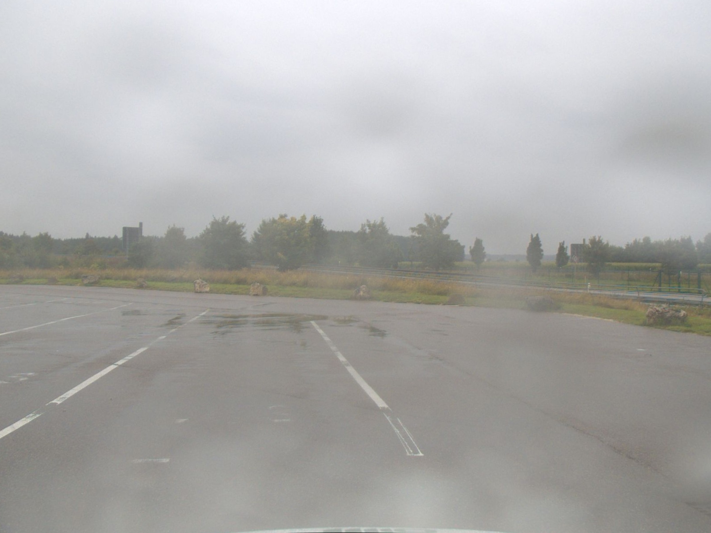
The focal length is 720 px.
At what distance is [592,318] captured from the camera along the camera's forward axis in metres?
20.3

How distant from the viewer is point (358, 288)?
106 feet

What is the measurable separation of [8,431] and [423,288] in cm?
2755

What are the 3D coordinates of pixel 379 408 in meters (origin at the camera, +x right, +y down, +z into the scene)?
(0.25, 1.46, 7.72)

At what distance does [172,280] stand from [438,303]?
21.5 m

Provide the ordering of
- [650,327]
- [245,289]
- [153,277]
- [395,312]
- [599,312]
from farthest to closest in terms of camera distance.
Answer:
[153,277]
[245,289]
[395,312]
[599,312]
[650,327]

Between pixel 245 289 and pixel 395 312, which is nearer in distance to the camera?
pixel 395 312

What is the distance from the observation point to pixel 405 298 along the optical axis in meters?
30.9

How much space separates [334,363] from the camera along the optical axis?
11379mm

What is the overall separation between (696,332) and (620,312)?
546cm

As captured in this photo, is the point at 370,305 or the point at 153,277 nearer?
the point at 370,305

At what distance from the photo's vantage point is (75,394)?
842 centimetres

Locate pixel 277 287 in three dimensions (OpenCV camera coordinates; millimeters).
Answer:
(-4090, 1063, 37716)

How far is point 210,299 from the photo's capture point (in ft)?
108

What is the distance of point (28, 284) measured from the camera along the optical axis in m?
50.4

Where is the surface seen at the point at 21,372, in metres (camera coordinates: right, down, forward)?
(-4.72, 1.43, 10.07)

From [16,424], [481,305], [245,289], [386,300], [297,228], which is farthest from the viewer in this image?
[297,228]

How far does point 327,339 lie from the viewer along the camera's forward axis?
50.4ft

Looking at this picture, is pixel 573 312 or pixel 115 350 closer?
pixel 115 350

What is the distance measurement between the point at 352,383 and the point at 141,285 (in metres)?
35.1

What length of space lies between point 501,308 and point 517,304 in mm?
1520

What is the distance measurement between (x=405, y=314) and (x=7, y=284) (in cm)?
3934

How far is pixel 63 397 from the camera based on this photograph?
8201mm
